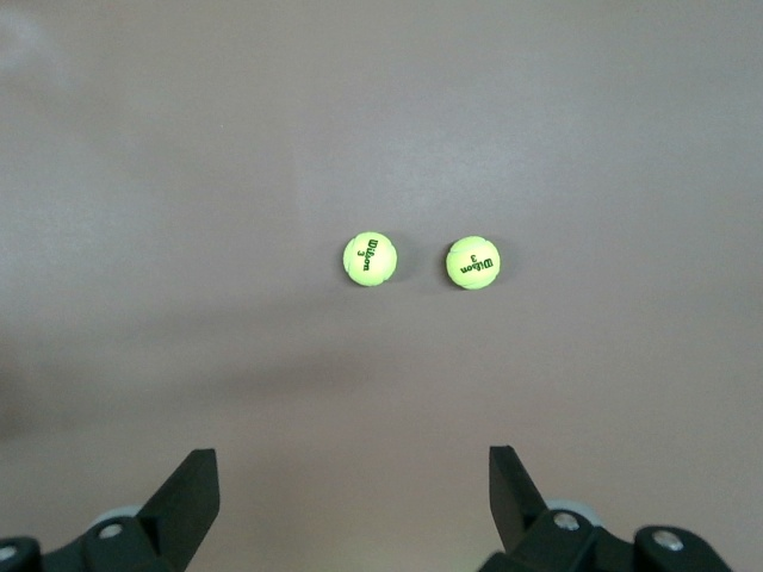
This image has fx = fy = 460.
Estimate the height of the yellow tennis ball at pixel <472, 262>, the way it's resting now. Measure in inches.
I'd say 2.4 inches.

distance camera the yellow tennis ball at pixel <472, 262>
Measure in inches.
22.5 inches.

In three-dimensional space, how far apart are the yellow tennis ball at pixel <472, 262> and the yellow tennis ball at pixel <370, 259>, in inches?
My estimate is 5.0 inches.

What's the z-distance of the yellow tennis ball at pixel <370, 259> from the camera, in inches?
22.3 inches.

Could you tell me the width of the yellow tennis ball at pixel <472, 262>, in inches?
Roughly 2.6 inches.

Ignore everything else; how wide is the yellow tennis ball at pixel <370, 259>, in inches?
2.6 inches or so.

